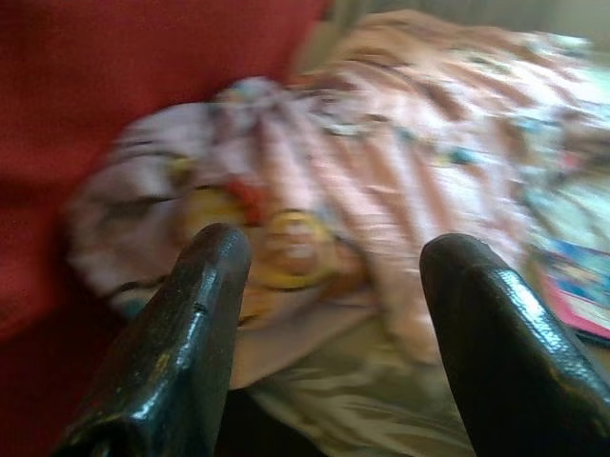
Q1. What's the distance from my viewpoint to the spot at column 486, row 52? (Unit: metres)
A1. The spot at column 486, row 52 sits about 1.130 metres away.

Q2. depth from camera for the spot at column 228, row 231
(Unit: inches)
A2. I'd say 3.8 inches.

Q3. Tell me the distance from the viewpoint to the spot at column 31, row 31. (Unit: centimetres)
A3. Somewhere near 23.8 centimetres.

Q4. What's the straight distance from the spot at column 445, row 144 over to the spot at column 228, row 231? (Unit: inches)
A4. Somewhere around 21.8 inches.

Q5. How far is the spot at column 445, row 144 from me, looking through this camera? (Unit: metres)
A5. Roughly 0.582 metres from the viewpoint.

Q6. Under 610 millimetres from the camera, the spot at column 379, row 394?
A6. yes

